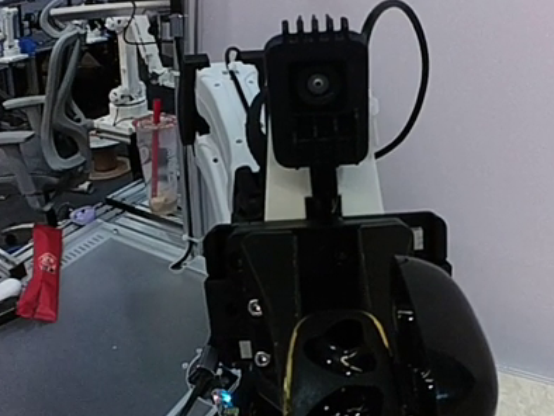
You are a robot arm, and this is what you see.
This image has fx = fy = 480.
How far does the surface at (333, 257) lie from the point of view of this shot?
Answer: 17.9 centimeters
Estimate depth: the surface at (194, 286).
Answer: 70.9 centimeters
What's the camera depth reading for the surface at (273, 90)?
Answer: 16.3 centimeters
